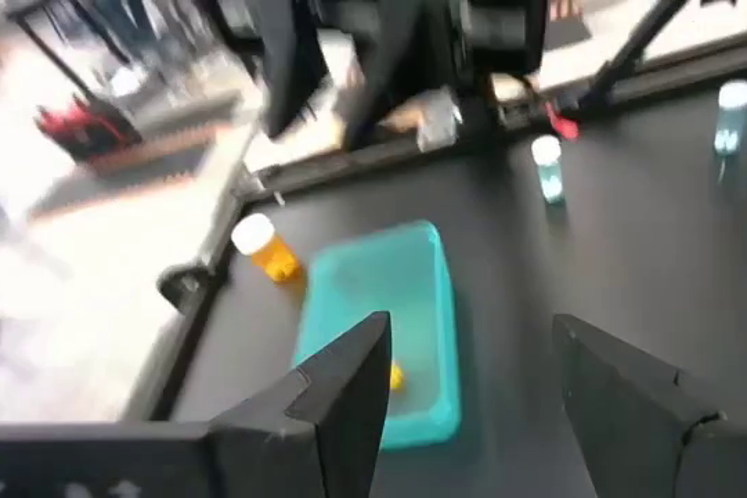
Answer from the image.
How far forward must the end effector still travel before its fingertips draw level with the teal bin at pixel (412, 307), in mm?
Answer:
302 mm in the pointing direction.
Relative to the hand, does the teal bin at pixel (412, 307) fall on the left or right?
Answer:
The answer is left.
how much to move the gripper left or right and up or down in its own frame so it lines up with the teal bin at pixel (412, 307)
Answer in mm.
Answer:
You'd move 31 mm to the left and 147 mm down.
